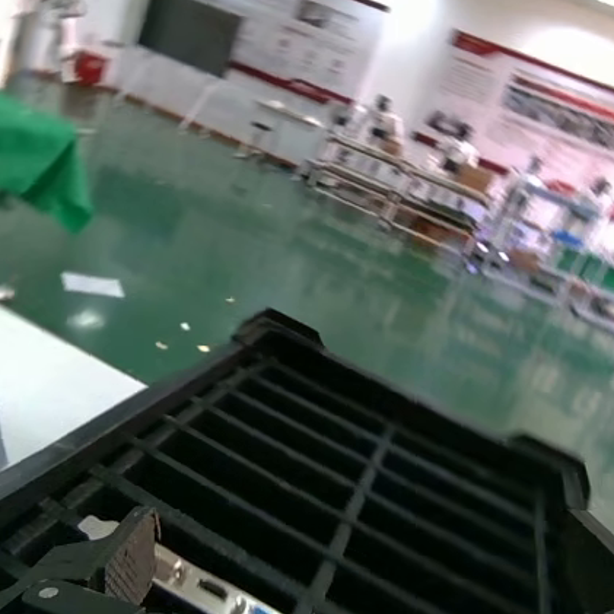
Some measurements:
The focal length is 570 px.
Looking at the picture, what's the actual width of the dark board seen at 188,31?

0.72 metres

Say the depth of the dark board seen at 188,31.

6.79 metres

